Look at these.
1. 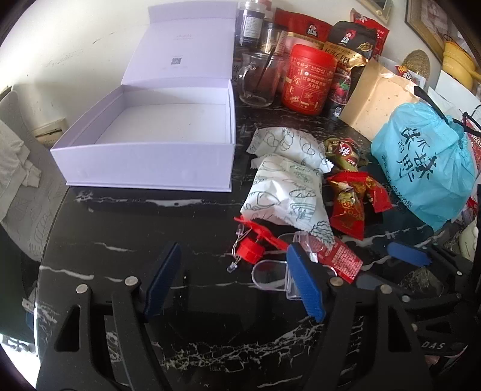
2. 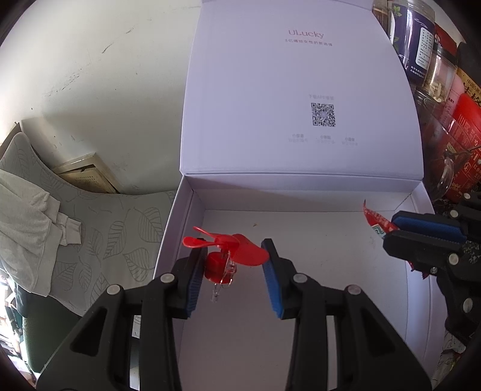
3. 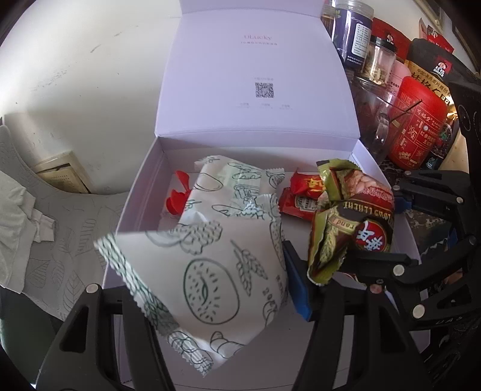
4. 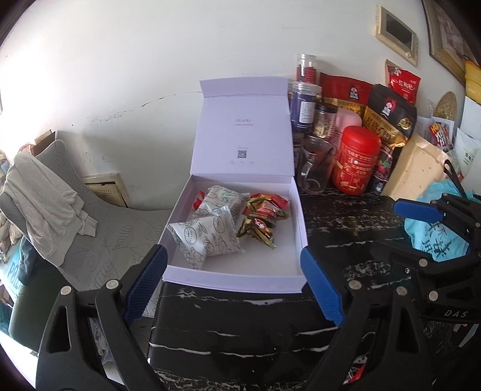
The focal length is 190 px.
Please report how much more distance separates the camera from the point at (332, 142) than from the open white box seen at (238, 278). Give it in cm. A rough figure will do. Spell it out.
Eighteen centimetres

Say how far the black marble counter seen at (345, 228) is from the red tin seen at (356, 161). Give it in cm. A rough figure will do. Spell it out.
Fifteen centimetres

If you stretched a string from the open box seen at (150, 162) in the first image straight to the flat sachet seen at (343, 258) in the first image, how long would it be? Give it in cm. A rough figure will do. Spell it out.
Twenty centimetres

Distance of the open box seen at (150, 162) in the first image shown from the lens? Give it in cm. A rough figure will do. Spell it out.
Sixteen centimetres

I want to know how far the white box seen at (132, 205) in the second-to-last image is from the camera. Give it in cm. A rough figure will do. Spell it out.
Twelve centimetres

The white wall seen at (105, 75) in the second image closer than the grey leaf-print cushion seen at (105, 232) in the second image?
Yes

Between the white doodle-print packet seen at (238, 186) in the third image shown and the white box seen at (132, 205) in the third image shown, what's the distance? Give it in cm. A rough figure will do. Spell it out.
Eight centimetres

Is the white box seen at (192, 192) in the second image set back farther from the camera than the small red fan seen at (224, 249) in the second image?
Yes

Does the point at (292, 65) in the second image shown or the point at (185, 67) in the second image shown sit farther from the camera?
The point at (185, 67) in the second image shown

